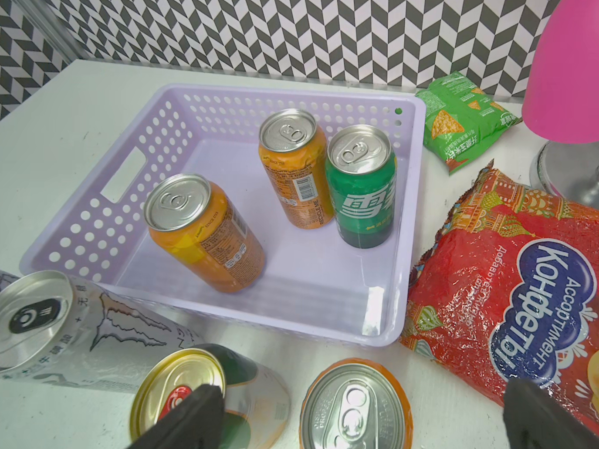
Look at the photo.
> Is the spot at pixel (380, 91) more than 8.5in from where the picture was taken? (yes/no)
Yes.
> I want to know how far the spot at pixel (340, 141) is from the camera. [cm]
Roughly 24.9cm.
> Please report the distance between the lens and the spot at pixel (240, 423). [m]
The spot at pixel (240, 423) sits about 0.181m away.
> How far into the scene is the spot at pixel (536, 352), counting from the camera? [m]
Its depth is about 0.201m.
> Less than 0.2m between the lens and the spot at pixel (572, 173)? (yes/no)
No.
